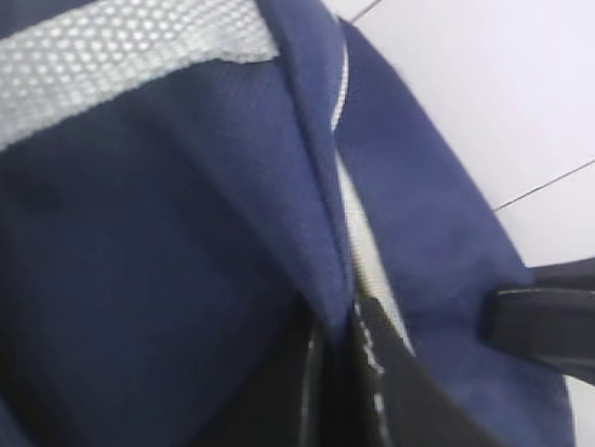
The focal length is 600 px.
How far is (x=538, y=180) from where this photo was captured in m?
0.805

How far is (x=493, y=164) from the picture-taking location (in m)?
0.826

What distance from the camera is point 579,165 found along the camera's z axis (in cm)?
77.0

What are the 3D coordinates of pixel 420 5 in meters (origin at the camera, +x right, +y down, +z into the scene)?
(0.161, -0.285, 0.760)

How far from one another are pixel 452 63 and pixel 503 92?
0.078m

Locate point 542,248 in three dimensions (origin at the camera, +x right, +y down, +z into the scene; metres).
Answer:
(0.344, 0.035, 0.832)

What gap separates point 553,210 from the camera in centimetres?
81.2

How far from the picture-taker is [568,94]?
73.6cm

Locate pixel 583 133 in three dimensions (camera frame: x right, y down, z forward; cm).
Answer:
(36.7, -11.6, 75.0)

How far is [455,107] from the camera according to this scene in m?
0.813

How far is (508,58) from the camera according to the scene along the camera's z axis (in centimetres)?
74.9

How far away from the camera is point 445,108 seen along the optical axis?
82.1cm

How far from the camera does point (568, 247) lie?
0.810m
